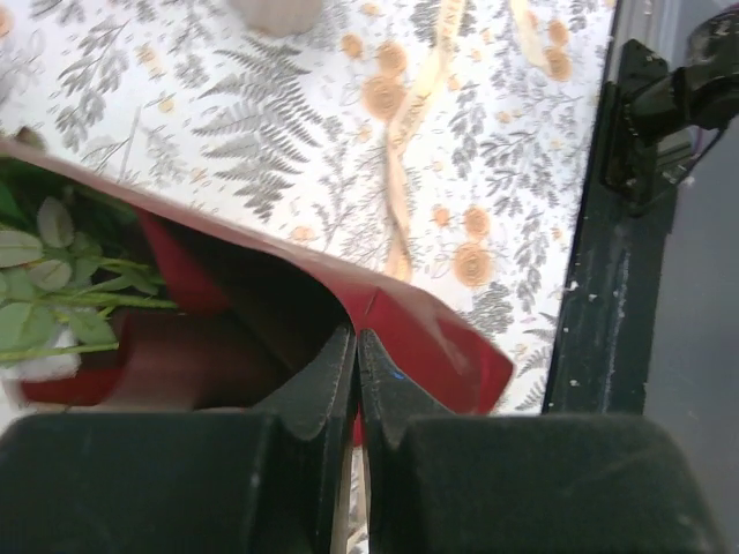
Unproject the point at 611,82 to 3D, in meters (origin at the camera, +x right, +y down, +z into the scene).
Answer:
(0.290, -0.230, 0.518)

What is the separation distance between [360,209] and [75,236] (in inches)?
8.30

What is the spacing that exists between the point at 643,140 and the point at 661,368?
257mm

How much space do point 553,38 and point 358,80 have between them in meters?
0.252

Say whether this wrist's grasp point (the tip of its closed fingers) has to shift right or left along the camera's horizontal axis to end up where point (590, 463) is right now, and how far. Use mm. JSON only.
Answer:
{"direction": "right", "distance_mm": 18}

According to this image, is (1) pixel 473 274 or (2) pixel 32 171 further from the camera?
(1) pixel 473 274

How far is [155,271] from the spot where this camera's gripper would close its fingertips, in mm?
202

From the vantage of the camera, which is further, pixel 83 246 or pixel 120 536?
pixel 83 246

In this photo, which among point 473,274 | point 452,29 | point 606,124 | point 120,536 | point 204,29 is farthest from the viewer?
point 606,124

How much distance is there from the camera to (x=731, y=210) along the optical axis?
57.1 centimetres

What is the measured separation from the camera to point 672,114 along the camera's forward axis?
0.468m

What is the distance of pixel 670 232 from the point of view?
0.525m

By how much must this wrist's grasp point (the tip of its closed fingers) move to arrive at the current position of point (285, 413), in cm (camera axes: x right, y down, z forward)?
(-1.1, 0.5, -7.2)

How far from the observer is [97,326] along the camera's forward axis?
0.286m

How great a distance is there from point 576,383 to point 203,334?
0.359 m

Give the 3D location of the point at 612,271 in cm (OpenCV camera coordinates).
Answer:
(27.1, -1.0, 48.3)

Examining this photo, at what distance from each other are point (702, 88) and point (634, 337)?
9.84 inches

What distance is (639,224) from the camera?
0.507m

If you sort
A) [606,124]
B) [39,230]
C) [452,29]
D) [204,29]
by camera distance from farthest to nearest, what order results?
1. [606,124]
2. [452,29]
3. [204,29]
4. [39,230]

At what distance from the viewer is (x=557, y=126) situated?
1.580 ft

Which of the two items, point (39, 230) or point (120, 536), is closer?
point (120, 536)

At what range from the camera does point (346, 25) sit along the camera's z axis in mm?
407

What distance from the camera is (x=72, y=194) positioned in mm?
284

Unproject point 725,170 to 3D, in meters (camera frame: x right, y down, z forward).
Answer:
(0.472, -0.144, 0.578)

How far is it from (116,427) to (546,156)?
19.96 inches

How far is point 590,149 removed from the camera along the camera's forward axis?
19.48 inches

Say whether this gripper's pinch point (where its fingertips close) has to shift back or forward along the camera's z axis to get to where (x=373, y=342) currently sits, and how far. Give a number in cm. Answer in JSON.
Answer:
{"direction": "back", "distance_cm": 2.5}
